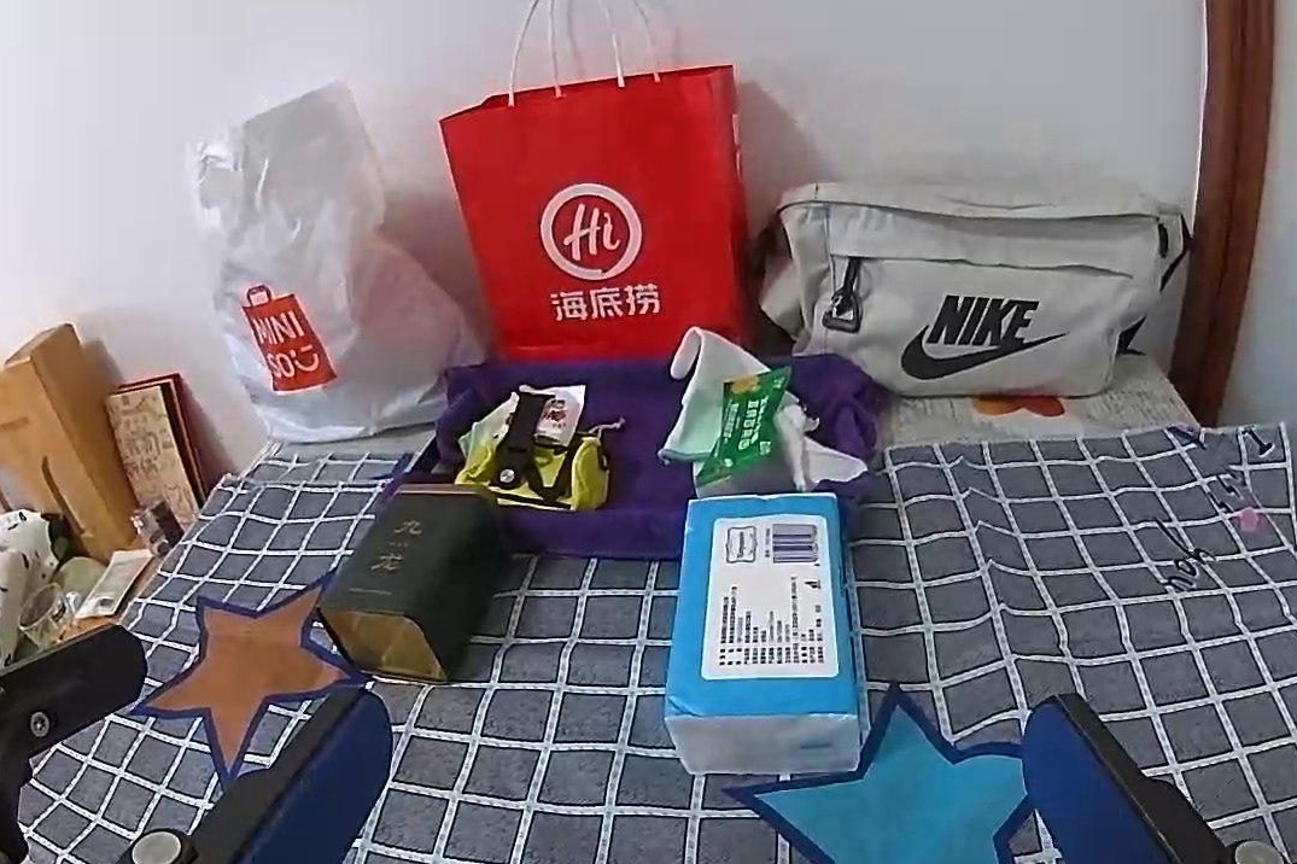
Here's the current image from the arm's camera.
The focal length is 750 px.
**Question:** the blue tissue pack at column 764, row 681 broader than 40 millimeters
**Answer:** yep

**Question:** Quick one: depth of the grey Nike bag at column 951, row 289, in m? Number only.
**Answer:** 0.564

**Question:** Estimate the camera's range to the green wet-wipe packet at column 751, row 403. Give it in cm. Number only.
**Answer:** 53.5

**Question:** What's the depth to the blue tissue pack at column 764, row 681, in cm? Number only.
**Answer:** 33.5

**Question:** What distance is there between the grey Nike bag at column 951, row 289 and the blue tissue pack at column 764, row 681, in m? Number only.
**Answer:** 0.376

